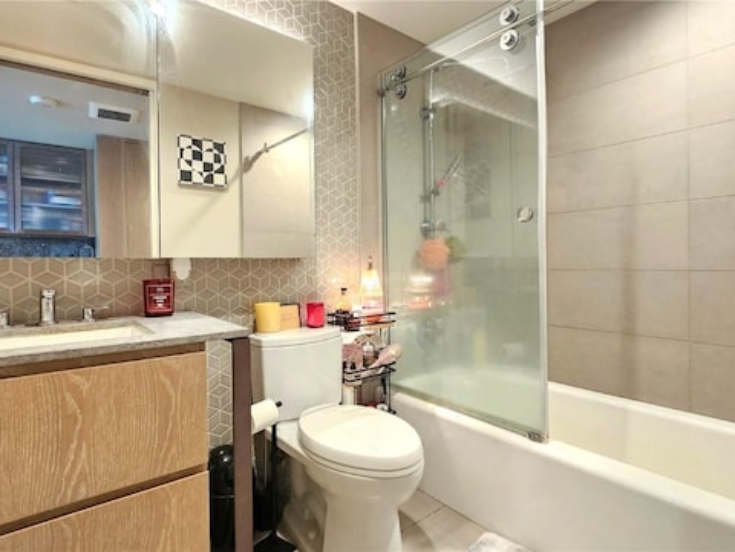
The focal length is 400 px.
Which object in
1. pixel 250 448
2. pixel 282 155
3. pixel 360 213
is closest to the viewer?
pixel 250 448

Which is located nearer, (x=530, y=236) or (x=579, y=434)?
(x=530, y=236)

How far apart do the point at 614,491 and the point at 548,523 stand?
0.29 m

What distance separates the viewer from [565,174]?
2.29 m

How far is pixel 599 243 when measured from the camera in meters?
2.16

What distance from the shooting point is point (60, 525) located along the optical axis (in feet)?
2.72

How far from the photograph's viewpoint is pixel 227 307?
5.40 ft

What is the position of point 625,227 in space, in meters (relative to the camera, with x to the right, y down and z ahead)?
(1.29, -0.24, 2.07)

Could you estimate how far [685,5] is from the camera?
1.86 metres

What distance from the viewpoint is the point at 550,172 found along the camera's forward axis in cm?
236

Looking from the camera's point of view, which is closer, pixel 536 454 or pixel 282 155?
pixel 536 454

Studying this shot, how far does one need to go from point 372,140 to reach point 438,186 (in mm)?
441

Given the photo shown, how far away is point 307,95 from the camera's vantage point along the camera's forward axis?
1.87 m

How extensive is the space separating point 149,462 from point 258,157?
1.24 meters

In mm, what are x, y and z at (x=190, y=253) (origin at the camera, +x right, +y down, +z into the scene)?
(-680, -86, 1522)

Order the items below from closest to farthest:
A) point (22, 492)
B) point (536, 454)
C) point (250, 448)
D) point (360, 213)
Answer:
1. point (22, 492)
2. point (250, 448)
3. point (536, 454)
4. point (360, 213)

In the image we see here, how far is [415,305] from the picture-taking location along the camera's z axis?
2228mm

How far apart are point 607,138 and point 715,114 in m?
0.43

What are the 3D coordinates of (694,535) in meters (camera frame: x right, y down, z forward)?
(0.90, 0.72, 1.15)

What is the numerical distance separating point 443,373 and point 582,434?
2.29 feet

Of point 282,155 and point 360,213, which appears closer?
point 282,155

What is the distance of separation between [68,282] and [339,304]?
111 centimetres

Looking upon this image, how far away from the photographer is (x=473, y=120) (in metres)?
2.02
